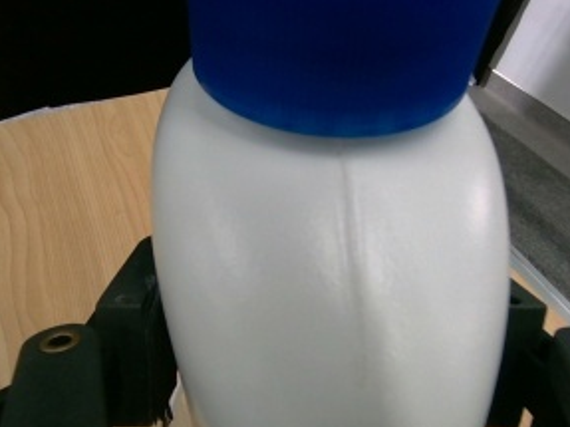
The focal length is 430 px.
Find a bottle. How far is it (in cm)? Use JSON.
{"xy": [336, 273], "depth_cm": 5.8}
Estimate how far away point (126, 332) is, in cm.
7.2
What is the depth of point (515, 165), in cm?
135.1
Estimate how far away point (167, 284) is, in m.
0.066
